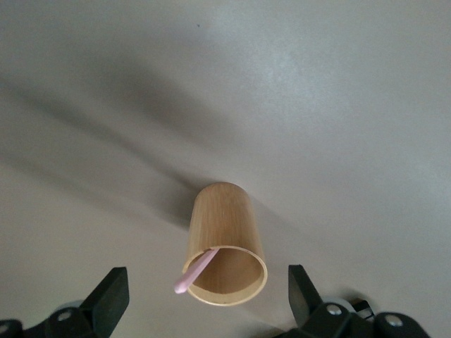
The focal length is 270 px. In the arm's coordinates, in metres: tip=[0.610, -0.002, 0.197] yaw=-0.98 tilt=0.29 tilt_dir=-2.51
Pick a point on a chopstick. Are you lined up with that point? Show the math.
Chopstick: at (195, 271)
Where the gripper would land: (214, 157)
Error right in the image: about -0.011 m
Error up in the image: about -0.022 m
Image right, in the arm's axes = (cos(yaw), sin(yaw)) = (cos(-0.98), sin(-0.98)) = (0.557, -0.830)
Image up, in the arm's axes = (-sin(yaw), cos(yaw)) = (0.830, 0.557)
Move = error right * image right + error up * image up = -0.011 * (0.557, -0.830) + (-0.022) * (0.830, 0.557) = (-0.024, -0.003) m
Target = tip + move = (0.610, -0.002) + (-0.024, -0.003) = (0.586, -0.005) m
Length of the move = sqrt((-0.024)^2 + (-0.003)^2) = 0.024 m
Lined up (within 0.02 m)? 0.024 >= 0.02, so no
